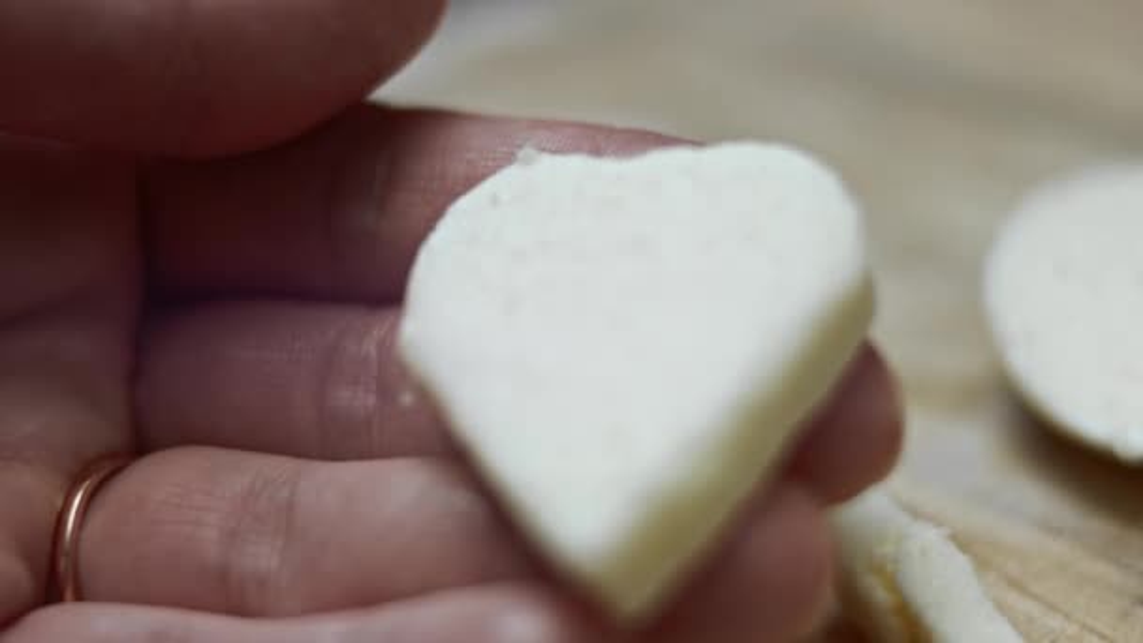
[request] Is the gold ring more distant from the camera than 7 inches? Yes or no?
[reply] yes
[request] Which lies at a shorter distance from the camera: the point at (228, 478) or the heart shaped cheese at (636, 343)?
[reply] The heart shaped cheese at (636, 343), it seems.
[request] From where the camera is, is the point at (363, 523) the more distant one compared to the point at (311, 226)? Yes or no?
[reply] no
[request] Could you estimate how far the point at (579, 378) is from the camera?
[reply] The camera is 7.3 inches from the point at (579, 378).
